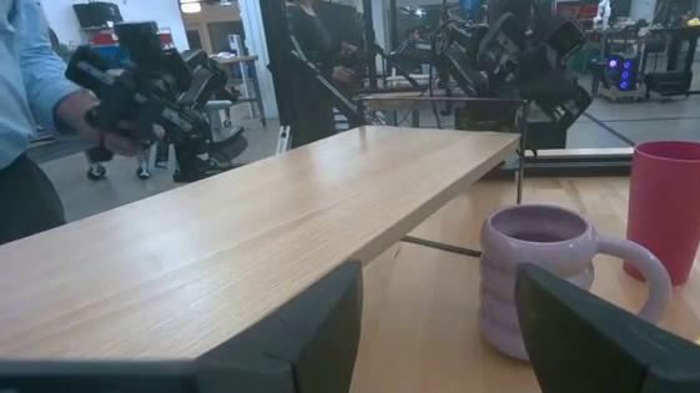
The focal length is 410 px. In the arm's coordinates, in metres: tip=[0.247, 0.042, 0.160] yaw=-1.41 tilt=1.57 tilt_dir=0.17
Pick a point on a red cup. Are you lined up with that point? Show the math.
Red cup: pixel (680, 169)
Where the gripper would land, going straight down: (439, 387)
Gap right in the image ≈ 0.239 m
Gap up in the image ≈ 0.260 m
Image right, in the arm's axes = (cos(yaw), sin(yaw)) = (cos(-1.41), sin(-1.41)) = (0.160, -0.987)
Image up, in the arm's axes = (-sin(yaw), cos(yaw)) = (0.987, 0.160)
Move = gap right × image right + gap up × image up = 0.239 × (0.160, -0.987) + 0.260 × (0.987, 0.160) = (0.295, -0.194) m
Target = tip + move = (0.247, 0.042) + (0.295, -0.194) = (0.542, -0.152) m
Length of the move = √(0.295² + (-0.194)²) = 0.353 m
Lined up (within 0.02 m)? 0.353 ≥ 0.02, so no
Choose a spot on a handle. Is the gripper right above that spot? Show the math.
Handle: pixel (617, 247)
Where the gripper would land, going straight down: (439, 387)
Gap right in the image ≈ 0.144 m
Gap up in the image ≈ 0.175 m
Image right, in the arm's axes = (cos(yaw), sin(yaw)) = (cos(-1.41), sin(-1.41)) = (0.160, -0.987)
Image up, in the arm's axes = (-sin(yaw), cos(yaw)) = (0.987, 0.160)
Move = gap right × image right + gap up × image up = 0.144 × (0.160, -0.987) + 0.175 × (0.987, 0.160) = (0.196, -0.114) m
Target = tip + move = (0.247, 0.042) + (0.196, -0.114) = (0.443, -0.072) m
Length of the move = √(0.196² + (-0.114)²) = 0.227 m
Lined up (within 0.02 m)? 0.227 ≥ 0.02, so no
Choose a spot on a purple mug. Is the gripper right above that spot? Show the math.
Purple mug: pixel (550, 231)
Where the gripper would land, going straight down: (439, 387)
Gap right in the image ≈ 0.108 m
Gap up in the image ≈ 0.212 m
Image right, in the arm's axes = (cos(yaw), sin(yaw)) = (cos(-1.41), sin(-1.41)) = (0.160, -0.987)
Image up, in the arm's axes = (-sin(yaw), cos(yaw)) = (0.987, 0.160)
Move = gap right × image right + gap up × image up = 0.108 × (0.160, -0.987) + 0.212 × (0.987, 0.160) = (0.227, -0.073) m
Target = tip + move = (0.247, 0.042) + (0.227, -0.073) = (0.474, -0.031) m
Length of the move = √(0.227² + (-0.073)²) = 0.238 m
Lined up (within 0.02 m)? 0.238 ≥ 0.02, so no
